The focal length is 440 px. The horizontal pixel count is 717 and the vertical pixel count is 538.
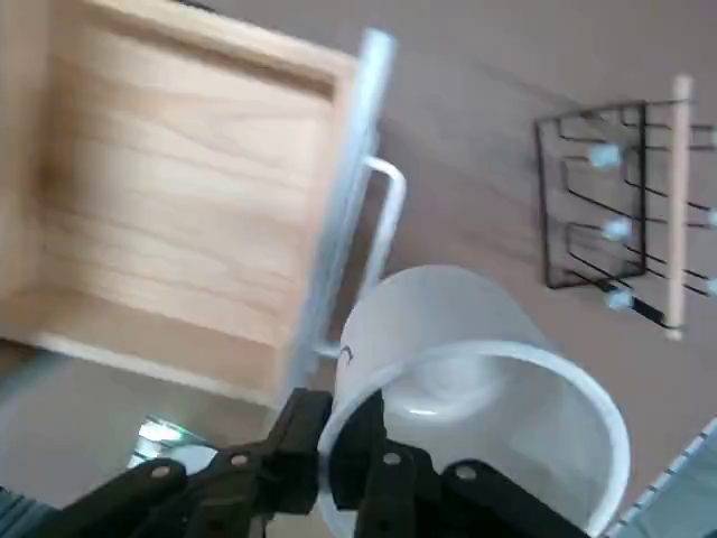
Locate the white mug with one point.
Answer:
(437, 308)

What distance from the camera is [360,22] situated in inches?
20.50

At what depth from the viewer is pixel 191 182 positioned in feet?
1.363

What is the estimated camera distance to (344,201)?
28.0 cm

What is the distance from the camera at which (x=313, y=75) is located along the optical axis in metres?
0.361

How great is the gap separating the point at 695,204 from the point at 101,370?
0.889 metres

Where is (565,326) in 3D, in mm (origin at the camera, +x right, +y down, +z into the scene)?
(293, 77, 622)

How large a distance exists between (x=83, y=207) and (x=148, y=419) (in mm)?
417

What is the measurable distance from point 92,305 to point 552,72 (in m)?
0.587

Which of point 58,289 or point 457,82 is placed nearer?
point 58,289

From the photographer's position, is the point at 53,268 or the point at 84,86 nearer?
the point at 84,86

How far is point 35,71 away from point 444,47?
1.400 ft

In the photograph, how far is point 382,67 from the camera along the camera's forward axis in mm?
258

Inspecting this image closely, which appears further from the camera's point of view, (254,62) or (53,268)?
(53,268)

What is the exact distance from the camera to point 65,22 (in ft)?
1.245

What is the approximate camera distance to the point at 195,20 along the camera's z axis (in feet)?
0.955

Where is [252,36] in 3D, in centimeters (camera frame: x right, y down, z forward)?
(-7.5, -16.3, 29.5)

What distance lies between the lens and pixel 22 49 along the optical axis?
1.208 feet
